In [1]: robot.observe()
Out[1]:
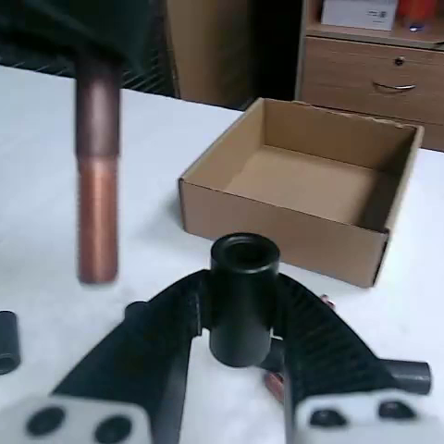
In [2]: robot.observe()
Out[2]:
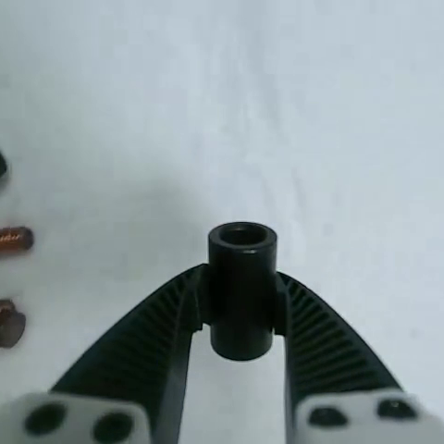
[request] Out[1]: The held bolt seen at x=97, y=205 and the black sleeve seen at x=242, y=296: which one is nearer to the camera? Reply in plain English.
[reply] Weighing the held bolt seen at x=97, y=205 against the black sleeve seen at x=242, y=296 for camera distance, the nearer is the held bolt.
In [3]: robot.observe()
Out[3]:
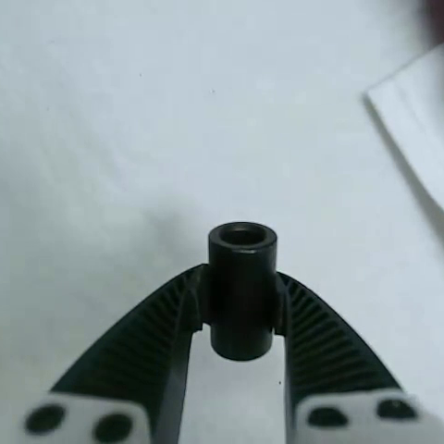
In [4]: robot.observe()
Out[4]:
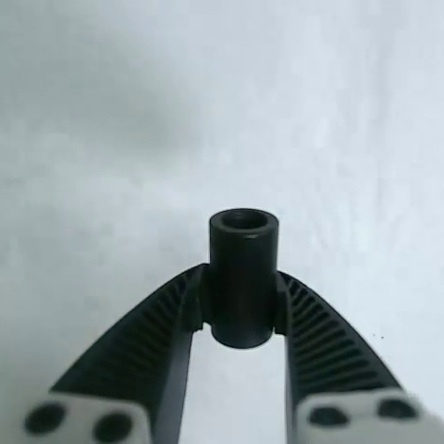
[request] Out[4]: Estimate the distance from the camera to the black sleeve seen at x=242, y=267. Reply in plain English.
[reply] In camera coordinates, the black sleeve seen at x=242, y=267 has a depth of 11.6 cm.
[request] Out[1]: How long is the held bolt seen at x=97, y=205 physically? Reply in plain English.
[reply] The longest visible dimension of the held bolt seen at x=97, y=205 is 5.2 cm.
